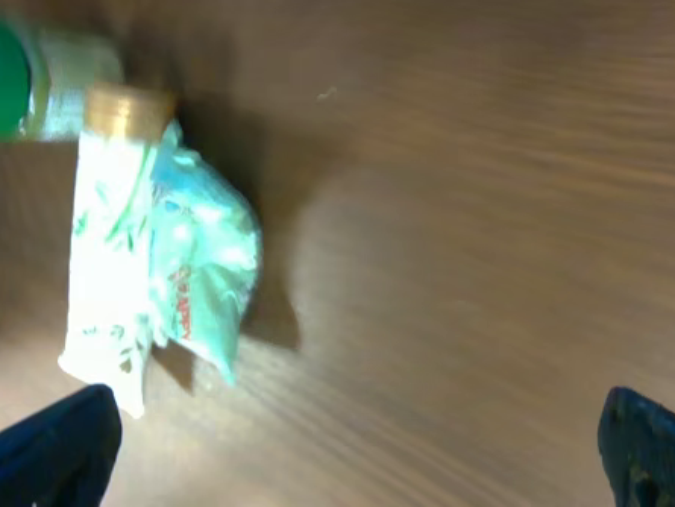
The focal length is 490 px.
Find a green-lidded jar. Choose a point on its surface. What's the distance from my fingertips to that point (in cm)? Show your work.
Where the fingertips would meet: at (355, 413), depth ~ 9.5 cm
Green-lidded jar: at (12, 72), depth ~ 25.8 cm
Forward = object depth - fingertip depth = 25.8 - 9.5 = 16.3 cm
Right of the fingertips ~ -18.2 cm
Down from the fingertips ~ -12.0 cm
Straight-line distance = sqrt(forward**2 + right**2 + down**2) = sqrt(16.3**2 + (-18.2)**2 + (-12.0)**2) = 27.2 cm
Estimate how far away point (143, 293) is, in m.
0.316
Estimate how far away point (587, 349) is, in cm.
19.0
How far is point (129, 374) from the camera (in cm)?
31.8
